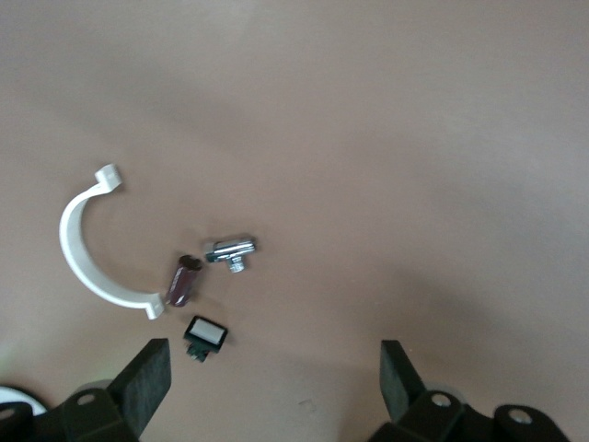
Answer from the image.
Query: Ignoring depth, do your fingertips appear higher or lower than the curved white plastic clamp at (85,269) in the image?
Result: lower
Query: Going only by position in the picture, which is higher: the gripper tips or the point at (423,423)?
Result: the gripper tips
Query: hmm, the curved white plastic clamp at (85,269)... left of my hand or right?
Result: left
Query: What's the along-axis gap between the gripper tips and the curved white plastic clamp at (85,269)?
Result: approximately 0.287m
